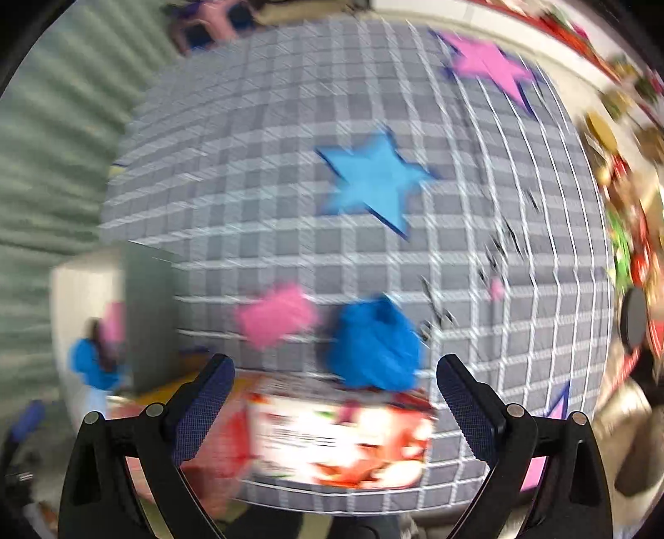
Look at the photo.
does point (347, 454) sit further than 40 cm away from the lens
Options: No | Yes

No

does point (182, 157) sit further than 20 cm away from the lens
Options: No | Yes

Yes

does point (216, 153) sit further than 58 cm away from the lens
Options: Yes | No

No

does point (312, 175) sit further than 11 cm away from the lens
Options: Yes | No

Yes

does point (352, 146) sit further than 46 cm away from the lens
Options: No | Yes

No

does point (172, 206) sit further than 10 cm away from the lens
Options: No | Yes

Yes

